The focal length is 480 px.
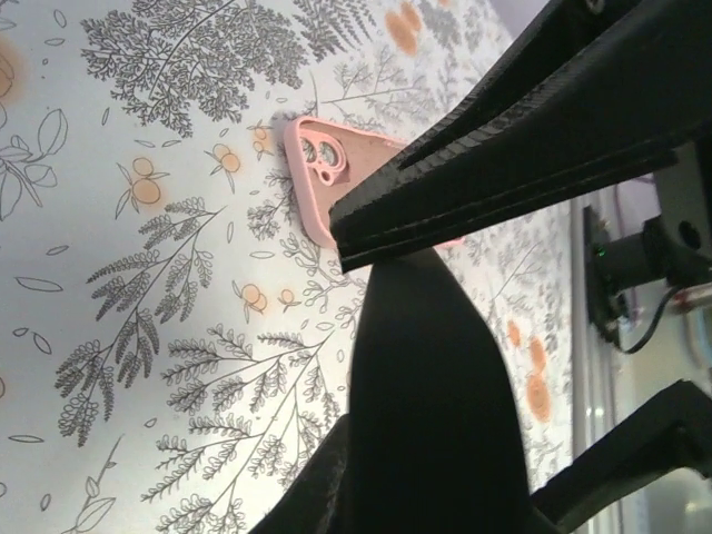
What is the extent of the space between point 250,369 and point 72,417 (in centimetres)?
6.8

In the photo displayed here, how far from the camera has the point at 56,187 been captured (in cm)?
17.8

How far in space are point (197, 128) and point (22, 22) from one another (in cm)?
7.1

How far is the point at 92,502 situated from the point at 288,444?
77 millimetres

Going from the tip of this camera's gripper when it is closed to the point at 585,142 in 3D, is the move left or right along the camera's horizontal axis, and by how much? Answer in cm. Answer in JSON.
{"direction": "right", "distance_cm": 2.1}

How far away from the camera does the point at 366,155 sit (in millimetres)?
312

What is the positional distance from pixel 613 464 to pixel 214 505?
0.138 metres

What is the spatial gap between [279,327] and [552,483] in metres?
0.137

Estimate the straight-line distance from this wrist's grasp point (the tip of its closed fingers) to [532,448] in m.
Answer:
0.306

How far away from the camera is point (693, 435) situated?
122 millimetres

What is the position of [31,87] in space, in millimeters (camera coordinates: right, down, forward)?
(-118, -66, 184)

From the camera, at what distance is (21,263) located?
0.164m

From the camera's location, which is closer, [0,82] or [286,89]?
[0,82]

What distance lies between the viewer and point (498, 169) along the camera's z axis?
0.066 meters

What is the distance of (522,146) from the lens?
0.210ft

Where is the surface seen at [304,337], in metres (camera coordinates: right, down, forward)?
(-0.024, 0.034, 0.236)

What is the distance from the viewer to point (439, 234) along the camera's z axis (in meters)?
0.075

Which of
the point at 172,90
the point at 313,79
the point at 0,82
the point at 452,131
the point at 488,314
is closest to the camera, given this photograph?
the point at 452,131

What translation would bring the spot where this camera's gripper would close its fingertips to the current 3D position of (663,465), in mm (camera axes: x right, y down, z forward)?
(79, 23, 36)

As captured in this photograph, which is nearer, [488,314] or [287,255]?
[287,255]

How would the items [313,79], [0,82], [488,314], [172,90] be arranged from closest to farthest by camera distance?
[0,82] < [172,90] < [313,79] < [488,314]

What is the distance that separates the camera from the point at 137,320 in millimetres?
183

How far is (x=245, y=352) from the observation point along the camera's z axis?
21.1cm

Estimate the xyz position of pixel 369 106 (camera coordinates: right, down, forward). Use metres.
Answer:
(0.011, -0.114, 0.342)

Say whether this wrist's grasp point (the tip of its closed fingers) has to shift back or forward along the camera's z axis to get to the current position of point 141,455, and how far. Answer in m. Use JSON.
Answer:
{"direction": "forward", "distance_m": 0.075}

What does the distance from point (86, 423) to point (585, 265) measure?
1.765 feet

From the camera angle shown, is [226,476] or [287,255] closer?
[226,476]
